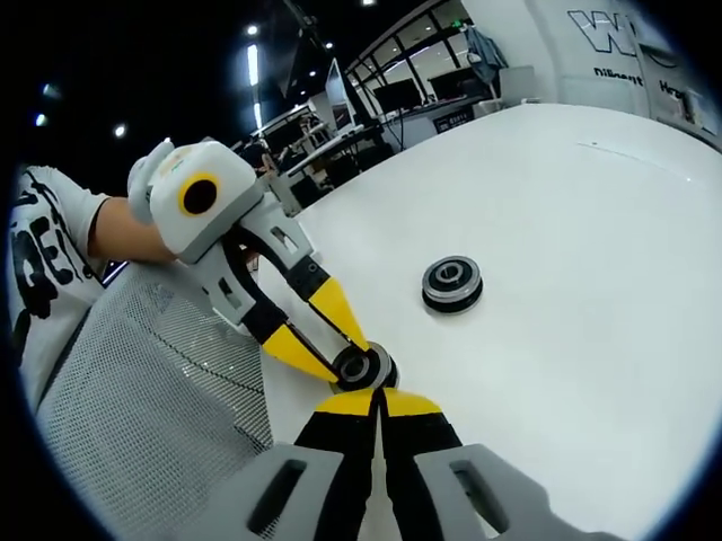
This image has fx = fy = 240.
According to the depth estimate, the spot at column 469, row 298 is 5.7 inches from the camera.
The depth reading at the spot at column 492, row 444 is 3.3 inches.
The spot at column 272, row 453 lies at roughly 2.1 inches from the camera.
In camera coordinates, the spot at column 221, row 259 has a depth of 5.3 inches.
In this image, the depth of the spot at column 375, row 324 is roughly 7.1 inches.
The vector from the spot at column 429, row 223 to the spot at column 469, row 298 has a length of 5.1 inches.
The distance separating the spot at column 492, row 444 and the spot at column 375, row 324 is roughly 4.8 inches.
